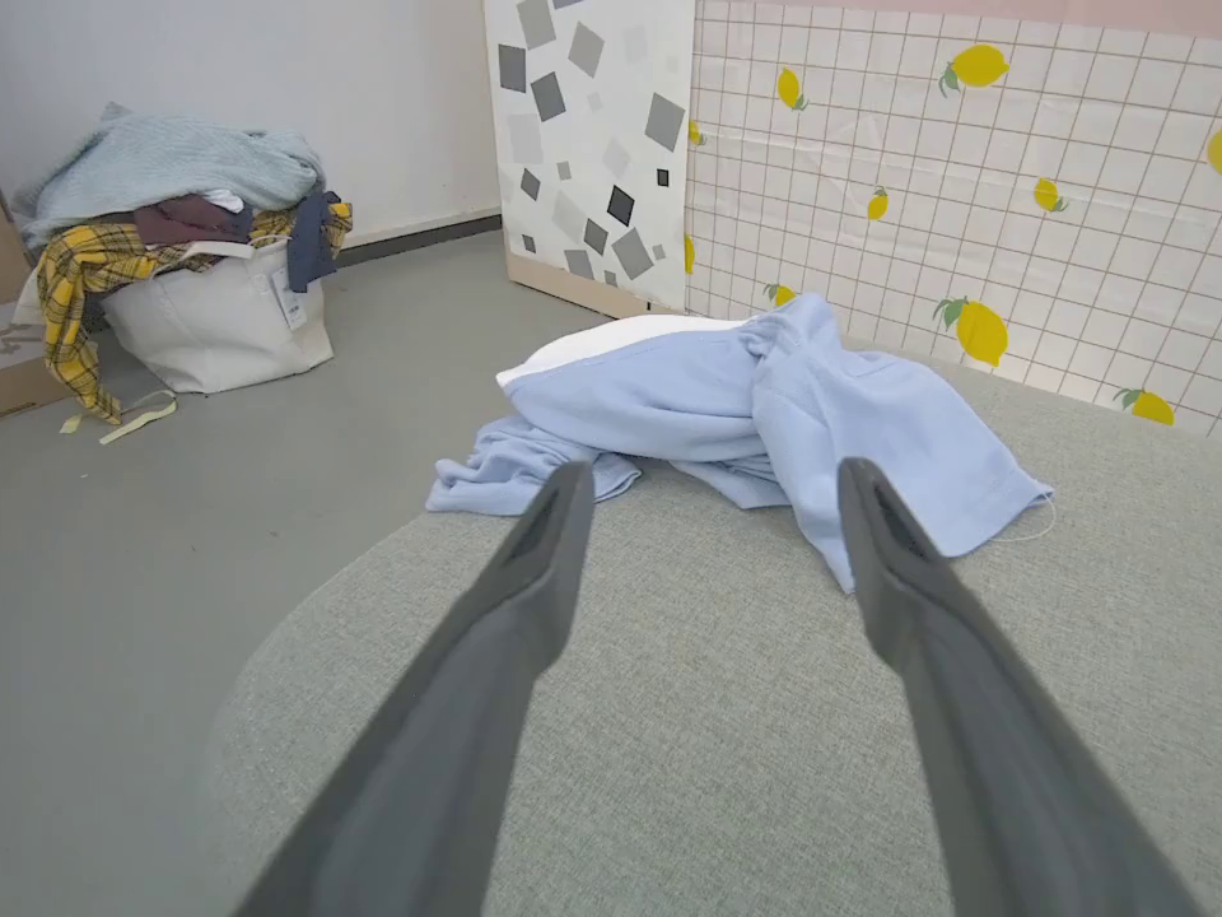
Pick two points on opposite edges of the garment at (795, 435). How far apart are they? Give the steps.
Real size ≈ 30.6 cm
Edges: (507, 379), (1041, 483)
Apparent size = √((1041 − 507)² + (483 − 379)²) = 544 px
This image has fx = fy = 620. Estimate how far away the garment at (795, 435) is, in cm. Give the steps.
Depth = focal length × real size ÷ apparent size = 620 × 30.6 ÷ 544 = 34.9 cm
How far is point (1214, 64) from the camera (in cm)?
67.8
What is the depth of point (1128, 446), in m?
0.401
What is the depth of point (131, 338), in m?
1.042
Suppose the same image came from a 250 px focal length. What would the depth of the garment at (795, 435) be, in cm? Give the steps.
Depth = focal length × real size ÷ apparent size = 250 × 30.6 ÷ 544 = 14.1 cm
